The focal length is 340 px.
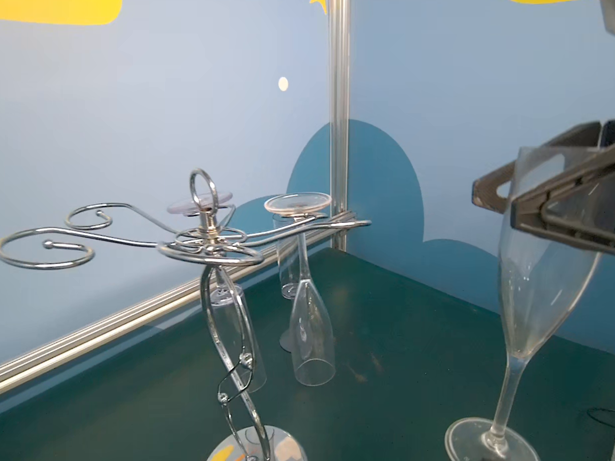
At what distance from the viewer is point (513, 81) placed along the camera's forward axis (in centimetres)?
61.6

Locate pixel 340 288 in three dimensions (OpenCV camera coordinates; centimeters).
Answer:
(8.0, 13.3, 78.0)

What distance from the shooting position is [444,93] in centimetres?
70.4

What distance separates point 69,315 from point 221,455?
358 mm

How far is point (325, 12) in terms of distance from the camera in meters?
0.81

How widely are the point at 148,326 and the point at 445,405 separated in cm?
55.3

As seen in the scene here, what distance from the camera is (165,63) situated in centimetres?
59.9

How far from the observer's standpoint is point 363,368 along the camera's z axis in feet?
1.82

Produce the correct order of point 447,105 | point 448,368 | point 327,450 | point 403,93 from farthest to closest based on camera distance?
point 403,93 > point 447,105 > point 448,368 > point 327,450

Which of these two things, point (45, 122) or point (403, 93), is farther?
point (403, 93)

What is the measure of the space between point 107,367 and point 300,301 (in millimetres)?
438

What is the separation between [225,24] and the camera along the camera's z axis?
65.5 centimetres

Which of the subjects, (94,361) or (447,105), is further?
(447,105)

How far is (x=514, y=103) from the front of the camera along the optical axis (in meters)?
0.62

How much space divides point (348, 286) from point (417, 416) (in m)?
0.35

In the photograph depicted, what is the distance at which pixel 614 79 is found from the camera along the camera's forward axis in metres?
0.52

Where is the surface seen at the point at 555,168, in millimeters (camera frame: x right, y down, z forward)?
(129, -29, 177)

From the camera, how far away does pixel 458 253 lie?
2.466 feet

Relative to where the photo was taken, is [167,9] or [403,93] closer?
[167,9]

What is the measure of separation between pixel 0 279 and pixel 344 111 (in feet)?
2.43

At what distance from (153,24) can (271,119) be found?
26.0 centimetres

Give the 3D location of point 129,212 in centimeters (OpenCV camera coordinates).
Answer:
(-30.6, -2.3, 60.6)

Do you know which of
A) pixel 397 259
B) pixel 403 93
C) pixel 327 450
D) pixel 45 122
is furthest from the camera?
pixel 397 259
